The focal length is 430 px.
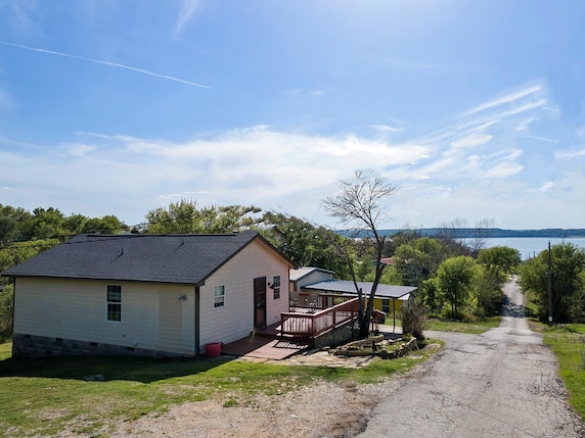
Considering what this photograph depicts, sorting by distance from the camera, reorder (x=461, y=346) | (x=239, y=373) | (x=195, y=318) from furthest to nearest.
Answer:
(x=461, y=346) > (x=195, y=318) > (x=239, y=373)

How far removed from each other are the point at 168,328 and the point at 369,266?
36629mm

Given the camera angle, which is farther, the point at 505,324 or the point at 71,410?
the point at 505,324

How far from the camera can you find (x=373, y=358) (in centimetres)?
1437

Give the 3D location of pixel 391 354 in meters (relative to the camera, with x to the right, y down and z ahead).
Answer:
(3.37, 4.64, 14.76)

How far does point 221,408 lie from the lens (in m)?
9.00

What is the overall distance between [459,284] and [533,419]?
37.2 m

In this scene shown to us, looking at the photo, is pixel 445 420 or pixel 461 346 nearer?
pixel 445 420

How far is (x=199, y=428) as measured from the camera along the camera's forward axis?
7884 mm

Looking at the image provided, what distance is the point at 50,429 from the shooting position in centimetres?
815

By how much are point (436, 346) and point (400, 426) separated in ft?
34.7

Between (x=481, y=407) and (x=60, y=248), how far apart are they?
760 inches

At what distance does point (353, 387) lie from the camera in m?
10.6

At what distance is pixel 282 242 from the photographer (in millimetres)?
43218

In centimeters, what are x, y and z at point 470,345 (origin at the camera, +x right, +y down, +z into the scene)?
(771, 548, 1864)

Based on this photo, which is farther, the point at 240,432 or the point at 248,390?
the point at 248,390

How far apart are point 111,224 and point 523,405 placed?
64.1 m

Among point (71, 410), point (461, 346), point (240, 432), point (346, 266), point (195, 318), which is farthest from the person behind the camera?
point (346, 266)

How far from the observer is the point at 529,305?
6393 cm

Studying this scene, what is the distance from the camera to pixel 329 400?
954 centimetres

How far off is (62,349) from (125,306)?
3.88 metres

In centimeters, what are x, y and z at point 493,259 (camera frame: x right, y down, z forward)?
(3217, 658, 6867)

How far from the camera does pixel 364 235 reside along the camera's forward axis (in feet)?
82.5
